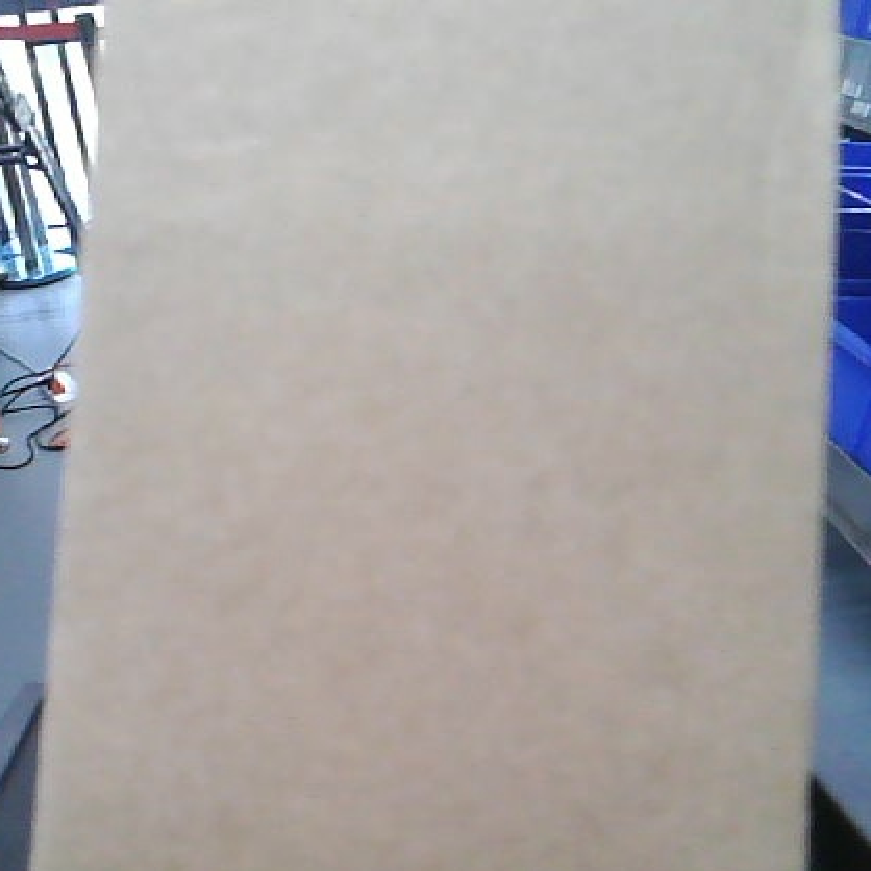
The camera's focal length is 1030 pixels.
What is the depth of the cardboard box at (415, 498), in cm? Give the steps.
Physical span ≈ 5.3 cm
Edges: (65, 483), (822, 517)
Span in the image = √((822 - 65)² + (517 - 483)²) = 758 px
Depth = focal length · physical span / span in the image = 1030 · 5.3 / 758 = 7.2 cm
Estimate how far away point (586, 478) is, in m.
0.073
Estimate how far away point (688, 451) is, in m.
0.073
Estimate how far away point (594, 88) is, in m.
0.074
